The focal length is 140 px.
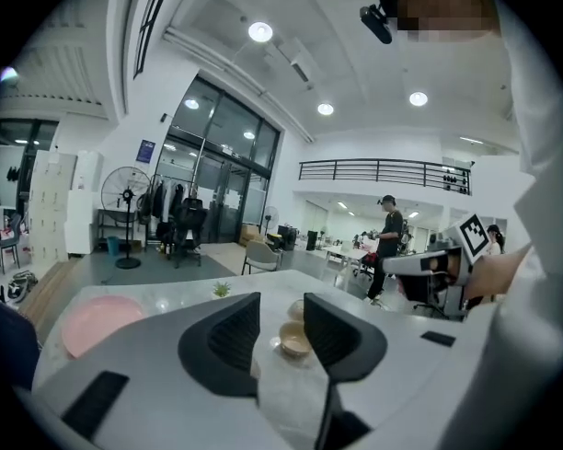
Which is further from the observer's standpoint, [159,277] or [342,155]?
[342,155]

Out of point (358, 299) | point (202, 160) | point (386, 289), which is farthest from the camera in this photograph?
point (202, 160)

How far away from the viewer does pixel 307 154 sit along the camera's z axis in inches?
217.59

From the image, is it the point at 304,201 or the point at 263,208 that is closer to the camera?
the point at 263,208

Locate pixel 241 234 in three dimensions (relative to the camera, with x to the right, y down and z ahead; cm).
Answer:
(-121.2, 27.8, 410.9)

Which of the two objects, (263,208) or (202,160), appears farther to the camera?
(263,208)

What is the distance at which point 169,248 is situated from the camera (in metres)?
2.208

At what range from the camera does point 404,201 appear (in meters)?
3.362

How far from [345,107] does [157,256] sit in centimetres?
632.3

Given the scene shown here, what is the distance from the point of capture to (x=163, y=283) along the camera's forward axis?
0.441 meters

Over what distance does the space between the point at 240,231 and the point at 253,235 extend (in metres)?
0.553

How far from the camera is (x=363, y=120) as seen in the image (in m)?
3.714

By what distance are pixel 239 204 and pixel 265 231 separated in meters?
1.236

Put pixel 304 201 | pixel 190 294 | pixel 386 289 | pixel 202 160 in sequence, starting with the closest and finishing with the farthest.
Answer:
pixel 190 294 < pixel 386 289 < pixel 202 160 < pixel 304 201

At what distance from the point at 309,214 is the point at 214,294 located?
643.0 cm

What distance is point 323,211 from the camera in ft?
22.488

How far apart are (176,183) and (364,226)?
7131 millimetres

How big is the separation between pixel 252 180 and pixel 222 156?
1.273 metres

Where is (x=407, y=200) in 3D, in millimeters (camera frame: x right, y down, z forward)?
(3657, -737, 3171)

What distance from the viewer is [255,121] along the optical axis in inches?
162.13

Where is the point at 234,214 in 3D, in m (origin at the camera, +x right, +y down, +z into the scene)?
(-1.437, -0.311, 4.087)

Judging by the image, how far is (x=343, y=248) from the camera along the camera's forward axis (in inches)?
79.71

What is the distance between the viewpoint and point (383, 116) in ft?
10.561
